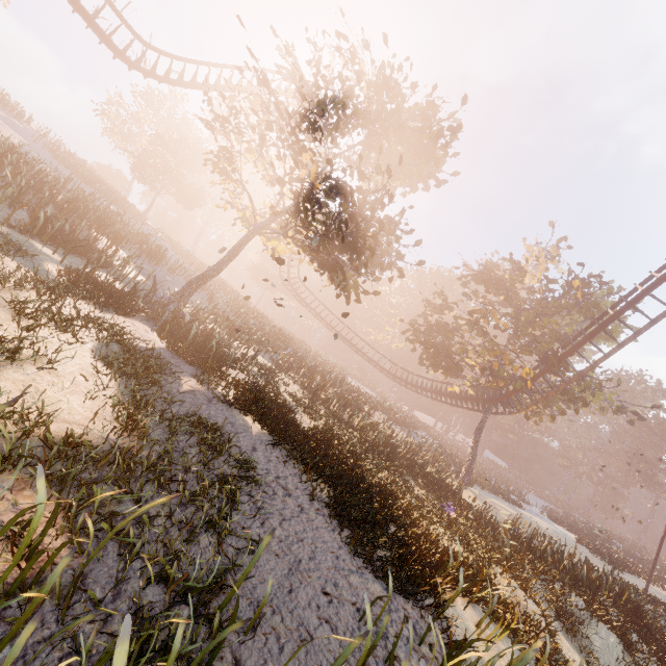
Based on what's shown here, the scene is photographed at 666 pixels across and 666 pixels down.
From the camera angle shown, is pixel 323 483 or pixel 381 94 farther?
pixel 381 94

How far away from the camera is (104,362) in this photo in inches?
276

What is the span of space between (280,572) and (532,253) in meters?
32.2

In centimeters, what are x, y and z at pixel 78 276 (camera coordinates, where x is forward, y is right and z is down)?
(1029, -786, -175)

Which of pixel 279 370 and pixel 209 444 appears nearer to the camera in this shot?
pixel 209 444

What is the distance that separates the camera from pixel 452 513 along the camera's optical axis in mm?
14383

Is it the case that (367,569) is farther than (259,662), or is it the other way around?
(367,569)

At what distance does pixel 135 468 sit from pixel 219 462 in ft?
6.93

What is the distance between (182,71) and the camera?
2133 cm

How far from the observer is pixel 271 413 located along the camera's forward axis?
10852 millimetres

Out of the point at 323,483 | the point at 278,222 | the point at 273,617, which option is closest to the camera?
the point at 273,617

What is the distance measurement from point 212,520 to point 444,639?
14.7ft

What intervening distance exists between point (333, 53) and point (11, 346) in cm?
1547

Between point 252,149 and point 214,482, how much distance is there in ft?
41.0

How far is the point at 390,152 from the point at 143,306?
41.9 ft

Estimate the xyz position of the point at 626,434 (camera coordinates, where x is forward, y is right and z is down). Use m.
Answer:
(61.09, 53.93, 18.61)

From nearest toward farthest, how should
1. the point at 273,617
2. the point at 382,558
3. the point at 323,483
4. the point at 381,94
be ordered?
the point at 273,617 < the point at 382,558 < the point at 323,483 < the point at 381,94

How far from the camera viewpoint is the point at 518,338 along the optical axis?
24.1 metres

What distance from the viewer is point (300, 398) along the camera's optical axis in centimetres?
1598

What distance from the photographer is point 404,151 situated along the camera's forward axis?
16.3m

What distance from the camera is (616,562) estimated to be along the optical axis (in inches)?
1061

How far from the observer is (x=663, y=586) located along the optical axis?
26.6 m

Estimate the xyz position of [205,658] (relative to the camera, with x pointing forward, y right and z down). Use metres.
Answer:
(2.96, -1.13, 2.89)
